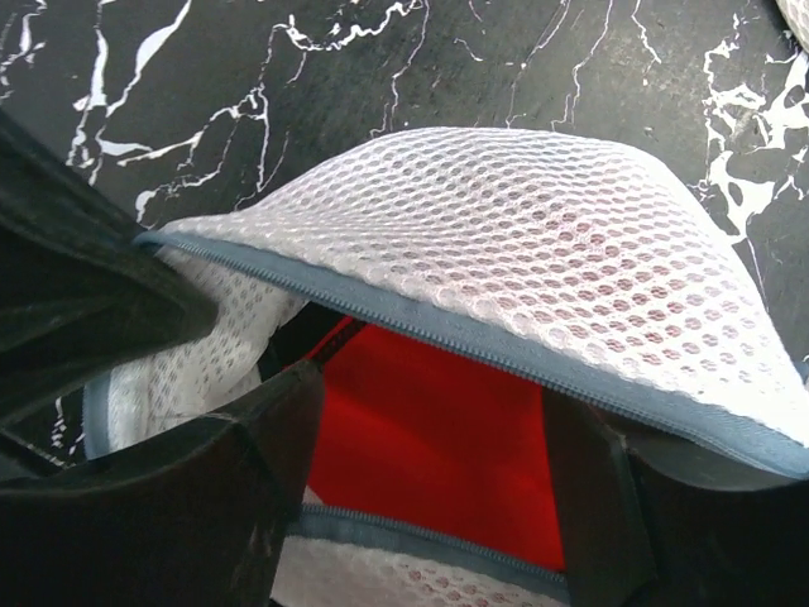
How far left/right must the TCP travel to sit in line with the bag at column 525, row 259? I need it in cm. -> Right 2.1 cm
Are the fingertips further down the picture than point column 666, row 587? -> No
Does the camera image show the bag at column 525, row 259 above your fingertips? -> Yes
